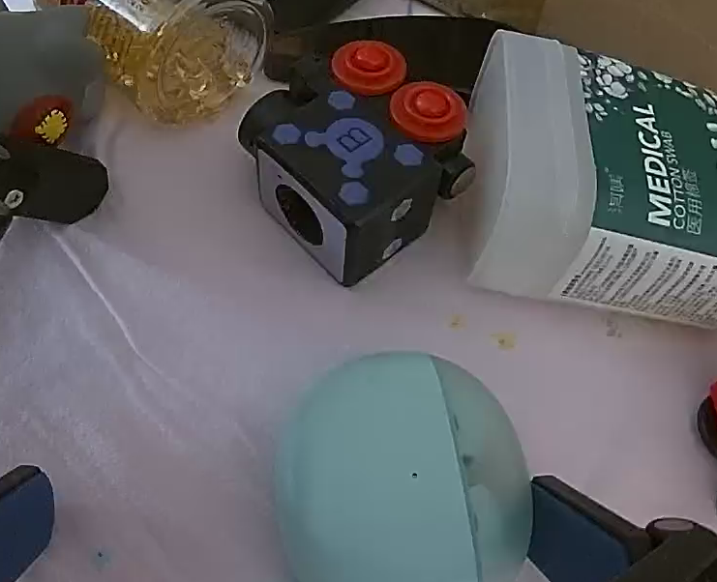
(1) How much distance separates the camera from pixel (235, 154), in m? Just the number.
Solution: 0.194
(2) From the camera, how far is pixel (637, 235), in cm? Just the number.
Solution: 14.7
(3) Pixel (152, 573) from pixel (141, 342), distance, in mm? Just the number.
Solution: 54
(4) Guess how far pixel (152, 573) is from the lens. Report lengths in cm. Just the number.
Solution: 13.6
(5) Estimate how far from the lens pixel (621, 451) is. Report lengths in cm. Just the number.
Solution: 16.2
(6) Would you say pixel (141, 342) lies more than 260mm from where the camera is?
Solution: no
